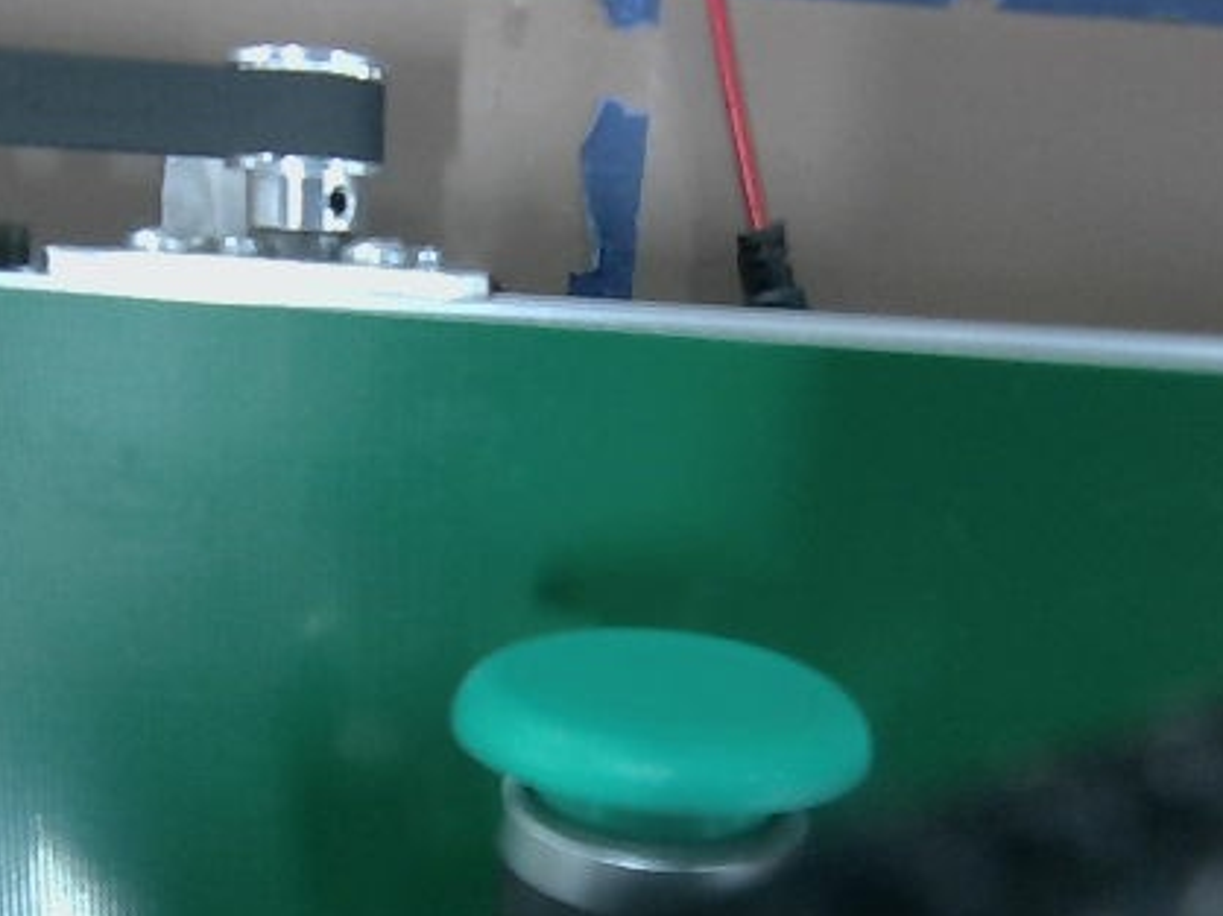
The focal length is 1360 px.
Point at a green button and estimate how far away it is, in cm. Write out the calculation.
Location: (650, 733)
Endpoints: (457, 734), (867, 734)
Apparent size = 867 − 457 = 410 px
Physical size ≈ 4.0 cm
Distance = focal length × physical size / apparent size = 1360 × 4.0 / 410 = 13.3 cm
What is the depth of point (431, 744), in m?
0.157
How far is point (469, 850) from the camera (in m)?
0.161
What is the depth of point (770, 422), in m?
0.146
